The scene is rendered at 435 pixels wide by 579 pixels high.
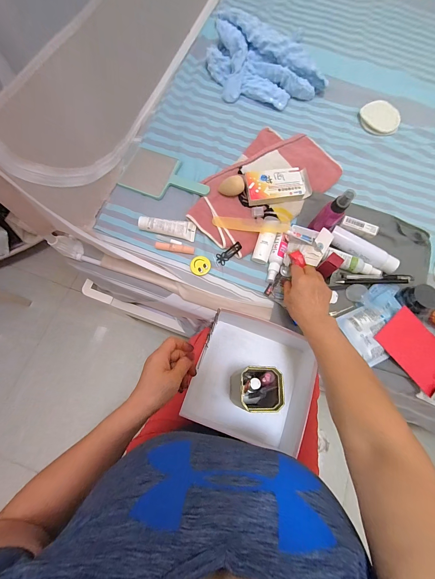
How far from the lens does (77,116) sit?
1.528 ft

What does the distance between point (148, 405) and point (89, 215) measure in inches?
18.65

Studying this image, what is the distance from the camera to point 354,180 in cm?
60.4

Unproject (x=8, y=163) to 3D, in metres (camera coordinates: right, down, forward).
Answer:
(-0.305, -0.184, 0.369)

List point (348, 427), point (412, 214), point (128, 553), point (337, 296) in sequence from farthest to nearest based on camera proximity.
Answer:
1. point (412, 214)
2. point (337, 296)
3. point (348, 427)
4. point (128, 553)

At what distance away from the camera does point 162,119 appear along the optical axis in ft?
2.13

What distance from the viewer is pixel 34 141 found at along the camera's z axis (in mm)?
399

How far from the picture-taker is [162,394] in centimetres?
35.5

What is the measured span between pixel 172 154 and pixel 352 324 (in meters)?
0.56

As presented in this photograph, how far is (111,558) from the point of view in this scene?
180 mm

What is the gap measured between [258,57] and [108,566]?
94.6 cm

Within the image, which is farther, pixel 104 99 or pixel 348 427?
pixel 104 99

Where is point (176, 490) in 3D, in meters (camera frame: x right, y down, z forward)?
(-0.038, 0.186, 0.235)

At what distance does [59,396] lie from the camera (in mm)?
965

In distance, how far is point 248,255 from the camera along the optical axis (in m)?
0.55

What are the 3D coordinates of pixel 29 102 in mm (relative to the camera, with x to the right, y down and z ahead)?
(-279, -278, 376)

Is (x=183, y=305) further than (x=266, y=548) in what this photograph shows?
Yes

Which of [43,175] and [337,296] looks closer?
[43,175]

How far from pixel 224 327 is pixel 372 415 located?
0.991ft

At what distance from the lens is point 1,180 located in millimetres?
358

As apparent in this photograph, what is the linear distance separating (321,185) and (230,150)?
23.6 cm

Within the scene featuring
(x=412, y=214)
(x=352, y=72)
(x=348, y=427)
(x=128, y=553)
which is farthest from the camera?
(x=352, y=72)

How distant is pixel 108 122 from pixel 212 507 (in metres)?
0.69
